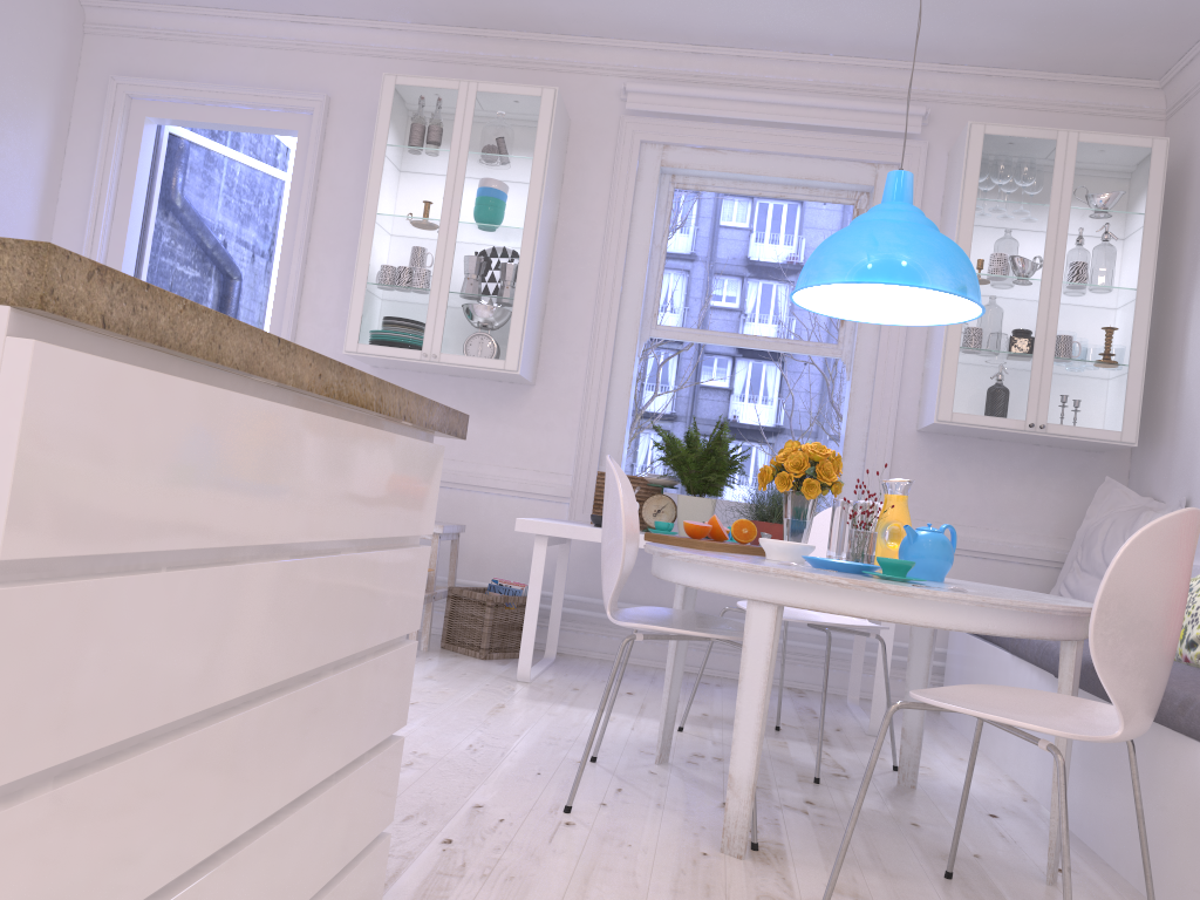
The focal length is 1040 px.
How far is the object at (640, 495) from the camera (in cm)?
460.8
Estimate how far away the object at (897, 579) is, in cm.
240.6
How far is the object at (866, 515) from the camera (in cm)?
271.6
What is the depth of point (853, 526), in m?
2.881
